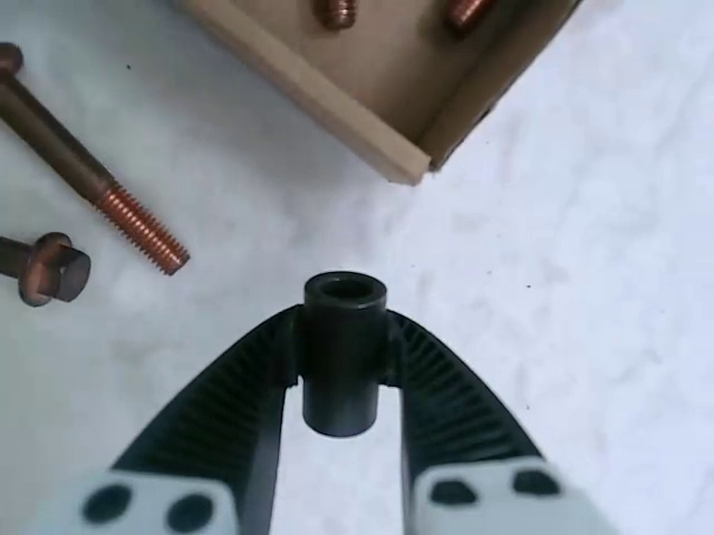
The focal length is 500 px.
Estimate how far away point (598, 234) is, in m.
0.15
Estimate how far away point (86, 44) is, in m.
0.14
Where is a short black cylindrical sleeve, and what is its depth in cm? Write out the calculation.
Pixel: (344, 373)
Opposite edges: (342, 436), (345, 272)
Size in pixels = √((345 - 342)² + (436 - 272)²) = 164 px
Real size ≈ 3.9 cm
Depth = focal length × real size / size in pixels = 500 × 3.9 / 164 = 11.9 cm
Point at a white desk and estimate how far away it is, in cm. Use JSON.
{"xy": [580, 256], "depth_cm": 15.6}
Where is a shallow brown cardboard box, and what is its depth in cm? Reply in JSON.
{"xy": [402, 156], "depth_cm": 10.1}
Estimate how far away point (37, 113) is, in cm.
12.7
